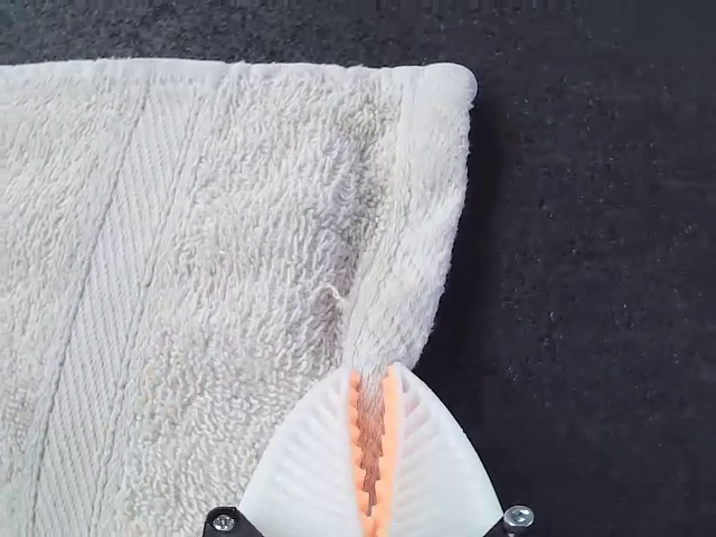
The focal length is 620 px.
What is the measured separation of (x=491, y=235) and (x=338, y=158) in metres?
0.040

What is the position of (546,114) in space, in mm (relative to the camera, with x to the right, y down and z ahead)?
(45, -42, 143)

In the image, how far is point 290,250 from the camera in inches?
5.42

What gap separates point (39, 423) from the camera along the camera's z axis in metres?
0.128

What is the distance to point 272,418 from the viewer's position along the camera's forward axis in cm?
12.9

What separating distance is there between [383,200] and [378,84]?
3.3 centimetres

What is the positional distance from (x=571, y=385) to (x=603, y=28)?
4.05 inches

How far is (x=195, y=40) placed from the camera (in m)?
0.163

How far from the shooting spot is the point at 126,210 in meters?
0.146

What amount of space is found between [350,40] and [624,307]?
9.7 centimetres

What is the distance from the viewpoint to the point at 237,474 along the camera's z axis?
0.411 feet

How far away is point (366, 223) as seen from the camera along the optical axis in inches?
5.53

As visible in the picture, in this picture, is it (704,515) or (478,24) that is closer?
(704,515)

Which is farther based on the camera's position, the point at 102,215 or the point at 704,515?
the point at 102,215

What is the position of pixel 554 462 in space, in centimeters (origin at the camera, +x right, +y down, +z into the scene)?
(3.9, 3.8, 11.8)

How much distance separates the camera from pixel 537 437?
0.120 m

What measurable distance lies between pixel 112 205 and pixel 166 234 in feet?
0.064

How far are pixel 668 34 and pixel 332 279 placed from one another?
0.125m

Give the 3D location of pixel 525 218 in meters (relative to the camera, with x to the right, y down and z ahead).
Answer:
(0.036, -0.014, 0.135)

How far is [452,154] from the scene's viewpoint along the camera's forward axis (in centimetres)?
13.7
